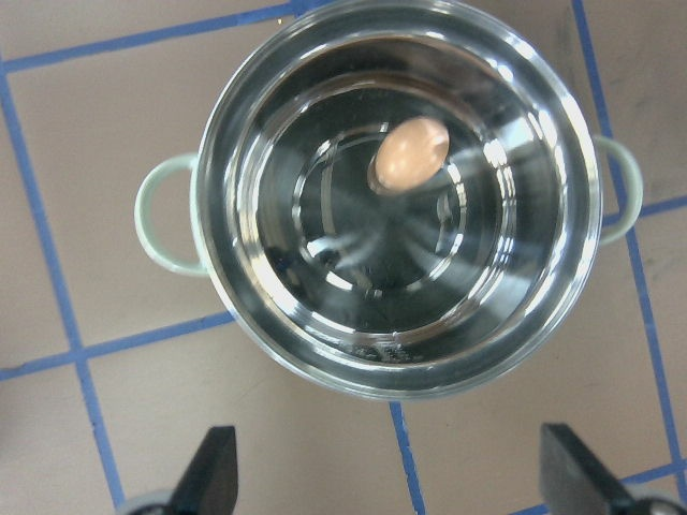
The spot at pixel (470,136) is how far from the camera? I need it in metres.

around 0.362 m

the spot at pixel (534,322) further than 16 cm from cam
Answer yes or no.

yes

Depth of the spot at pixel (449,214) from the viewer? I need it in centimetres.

around 39.0 cm

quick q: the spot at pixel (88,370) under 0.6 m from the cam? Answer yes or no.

yes

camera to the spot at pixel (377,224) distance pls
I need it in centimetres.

around 39.1 cm

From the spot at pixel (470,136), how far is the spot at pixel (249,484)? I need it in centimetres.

around 33.4 cm

